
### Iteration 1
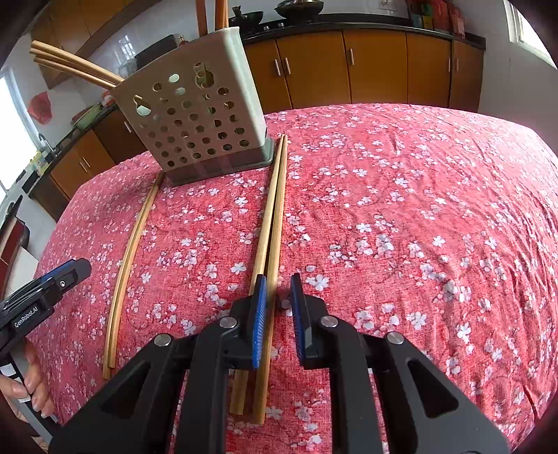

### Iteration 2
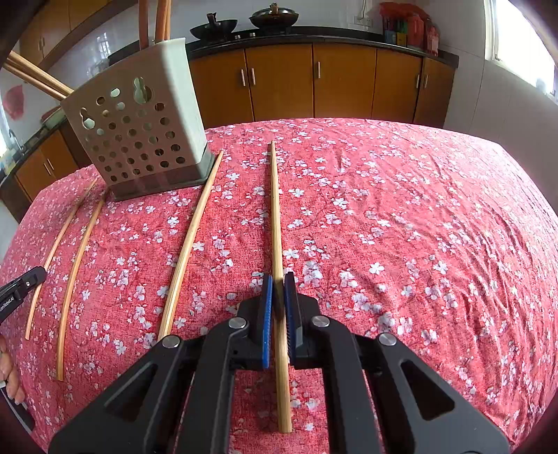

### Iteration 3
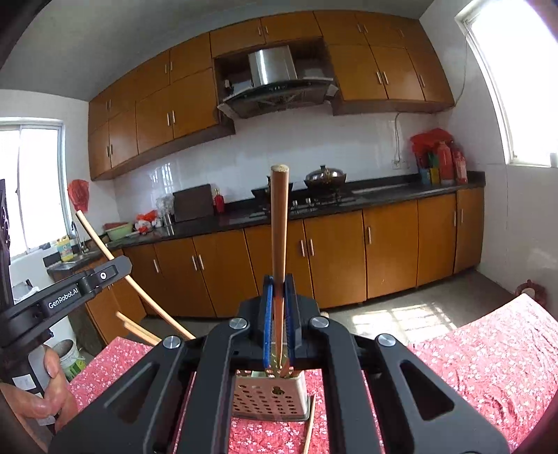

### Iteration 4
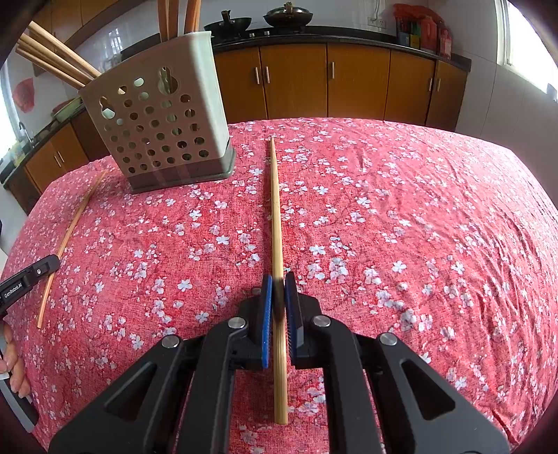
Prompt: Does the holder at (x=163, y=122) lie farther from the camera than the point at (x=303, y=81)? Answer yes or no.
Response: no

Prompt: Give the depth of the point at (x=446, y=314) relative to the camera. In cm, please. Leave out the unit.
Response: 10

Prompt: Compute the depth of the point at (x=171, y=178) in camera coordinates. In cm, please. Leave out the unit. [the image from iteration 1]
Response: 23

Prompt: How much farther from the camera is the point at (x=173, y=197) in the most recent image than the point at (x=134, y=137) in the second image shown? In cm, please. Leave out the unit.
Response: 5

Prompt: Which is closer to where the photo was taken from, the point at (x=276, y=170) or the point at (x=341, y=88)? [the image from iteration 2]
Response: point at (x=276, y=170)

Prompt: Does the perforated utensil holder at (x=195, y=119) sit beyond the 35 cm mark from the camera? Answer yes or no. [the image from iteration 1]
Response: no

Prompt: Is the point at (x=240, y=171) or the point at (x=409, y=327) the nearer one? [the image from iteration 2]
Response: point at (x=409, y=327)

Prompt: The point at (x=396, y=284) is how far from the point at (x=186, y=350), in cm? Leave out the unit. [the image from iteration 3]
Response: 165

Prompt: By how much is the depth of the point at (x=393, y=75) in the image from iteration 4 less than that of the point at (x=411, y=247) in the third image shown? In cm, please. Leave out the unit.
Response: 32

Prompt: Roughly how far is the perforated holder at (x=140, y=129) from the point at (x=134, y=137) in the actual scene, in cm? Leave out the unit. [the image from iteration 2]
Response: 1

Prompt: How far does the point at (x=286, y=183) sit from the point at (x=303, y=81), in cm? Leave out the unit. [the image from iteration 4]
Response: 120

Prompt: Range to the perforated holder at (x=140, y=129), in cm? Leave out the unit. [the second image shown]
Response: 15

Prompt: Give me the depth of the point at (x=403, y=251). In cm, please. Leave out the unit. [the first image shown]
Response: 13

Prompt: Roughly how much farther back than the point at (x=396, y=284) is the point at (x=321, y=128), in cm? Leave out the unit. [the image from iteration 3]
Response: 34

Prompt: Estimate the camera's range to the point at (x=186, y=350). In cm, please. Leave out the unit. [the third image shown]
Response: 7

